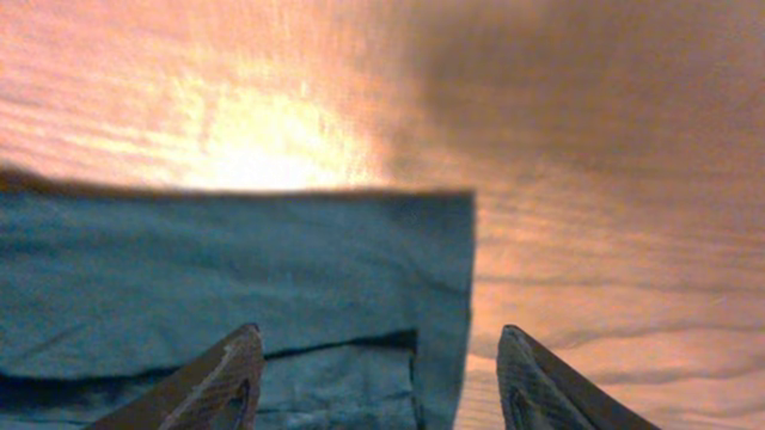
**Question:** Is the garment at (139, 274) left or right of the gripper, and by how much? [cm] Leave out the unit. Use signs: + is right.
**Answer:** -11.1

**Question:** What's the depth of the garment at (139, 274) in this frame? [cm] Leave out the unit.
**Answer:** 17.7

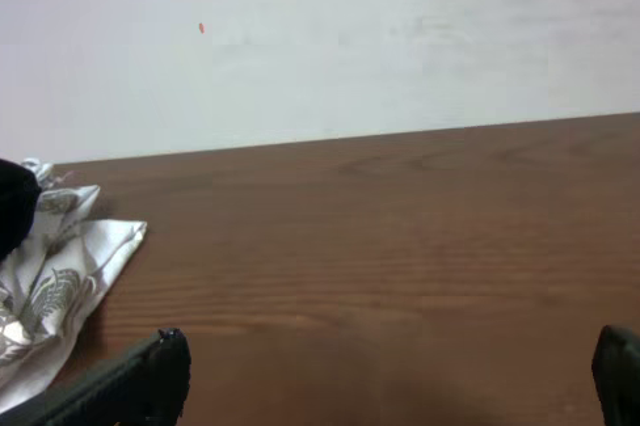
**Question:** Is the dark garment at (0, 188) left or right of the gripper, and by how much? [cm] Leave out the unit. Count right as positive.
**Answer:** -28.0

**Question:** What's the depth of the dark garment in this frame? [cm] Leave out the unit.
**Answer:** 30.8

